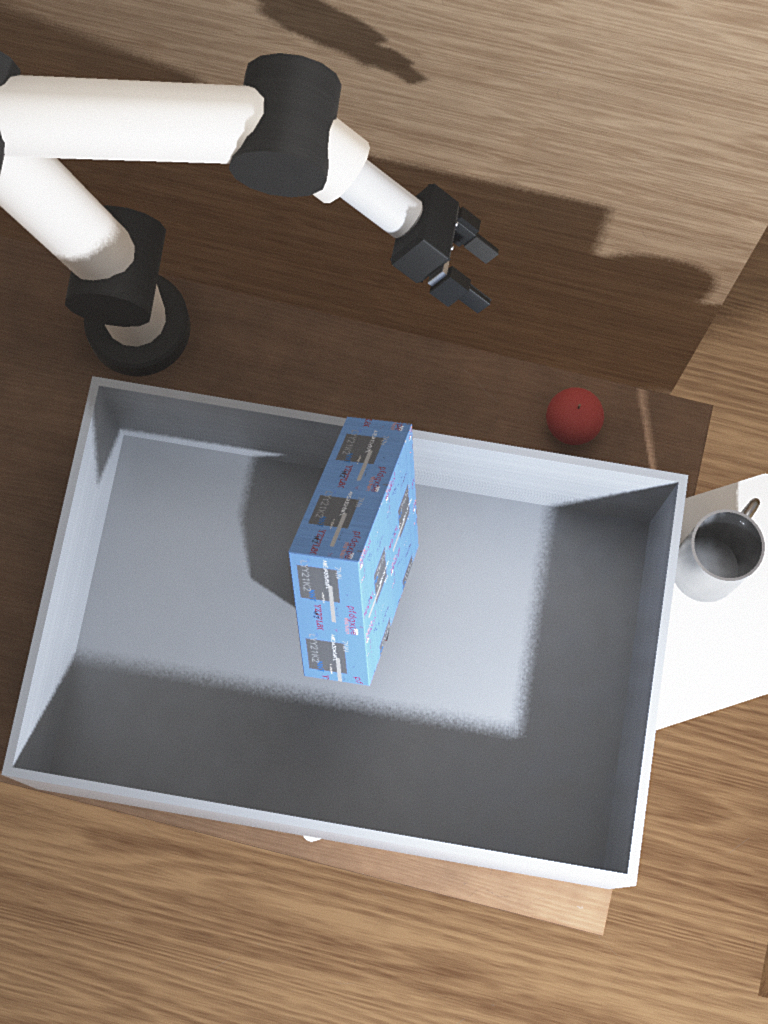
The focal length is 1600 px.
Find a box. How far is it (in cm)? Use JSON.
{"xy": [355, 550], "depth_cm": 138.9}
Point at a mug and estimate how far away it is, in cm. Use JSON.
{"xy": [720, 553], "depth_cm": 173.0}
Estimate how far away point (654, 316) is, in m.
2.085
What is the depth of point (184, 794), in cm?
166.2
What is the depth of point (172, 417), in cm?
166.0
